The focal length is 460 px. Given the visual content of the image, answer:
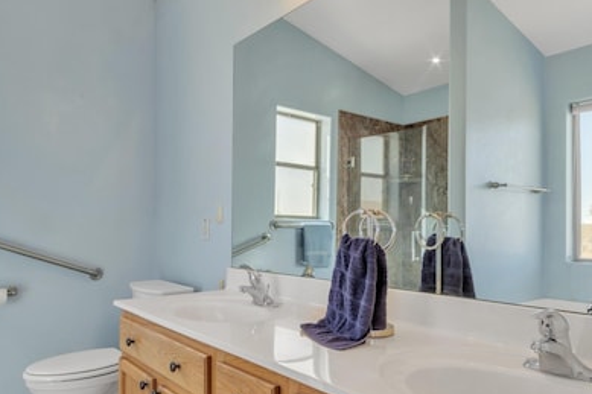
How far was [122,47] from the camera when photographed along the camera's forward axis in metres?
2.82

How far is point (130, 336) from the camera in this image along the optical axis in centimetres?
171

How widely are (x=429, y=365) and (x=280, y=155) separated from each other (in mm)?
1145

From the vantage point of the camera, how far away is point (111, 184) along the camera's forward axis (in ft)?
9.05

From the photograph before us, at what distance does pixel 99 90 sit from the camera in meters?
2.74

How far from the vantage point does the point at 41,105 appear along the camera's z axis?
8.34 ft

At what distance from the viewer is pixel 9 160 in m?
2.43

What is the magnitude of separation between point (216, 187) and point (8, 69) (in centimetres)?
133

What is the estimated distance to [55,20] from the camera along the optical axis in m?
2.59

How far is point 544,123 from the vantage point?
111 centimetres

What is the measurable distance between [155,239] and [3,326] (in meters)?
0.94

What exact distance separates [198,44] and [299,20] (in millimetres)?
822

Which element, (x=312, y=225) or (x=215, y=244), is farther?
(x=215, y=244)

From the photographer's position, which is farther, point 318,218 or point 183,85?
point 183,85

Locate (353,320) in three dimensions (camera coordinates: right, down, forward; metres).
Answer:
(0.15, 0.33, 1.21)

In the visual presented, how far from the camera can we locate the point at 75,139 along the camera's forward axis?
2645mm

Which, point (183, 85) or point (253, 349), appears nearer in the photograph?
point (253, 349)

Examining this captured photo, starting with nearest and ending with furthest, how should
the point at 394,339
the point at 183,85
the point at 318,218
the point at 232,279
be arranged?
1. the point at 394,339
2. the point at 318,218
3. the point at 232,279
4. the point at 183,85

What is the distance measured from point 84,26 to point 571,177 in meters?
2.64

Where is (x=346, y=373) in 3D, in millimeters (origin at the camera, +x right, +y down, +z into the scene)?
(99, 353, 913)

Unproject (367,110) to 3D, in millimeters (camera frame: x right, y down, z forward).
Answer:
(240, -293, 1596)

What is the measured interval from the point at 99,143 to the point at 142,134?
269 mm

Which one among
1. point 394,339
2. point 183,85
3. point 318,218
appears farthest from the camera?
point 183,85
